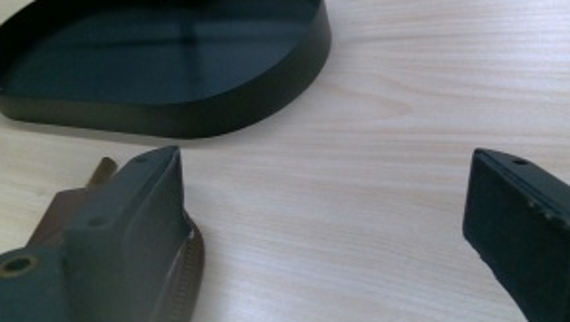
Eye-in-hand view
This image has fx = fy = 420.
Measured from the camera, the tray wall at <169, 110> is 22.9 centimeters away.
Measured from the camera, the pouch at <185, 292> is 17.1 centimeters away.
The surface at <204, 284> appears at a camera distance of 18.5 centimeters.
